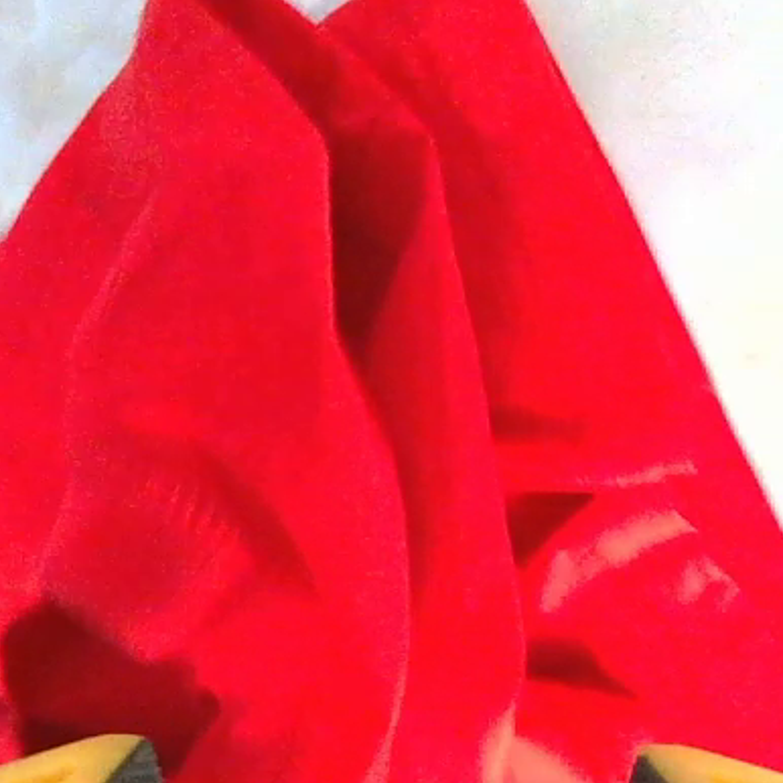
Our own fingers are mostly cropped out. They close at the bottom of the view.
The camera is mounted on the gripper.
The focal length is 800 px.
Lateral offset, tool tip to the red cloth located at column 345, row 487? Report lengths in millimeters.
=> 7 mm to the left.
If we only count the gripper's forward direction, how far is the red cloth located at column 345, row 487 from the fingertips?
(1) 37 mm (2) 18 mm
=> 1
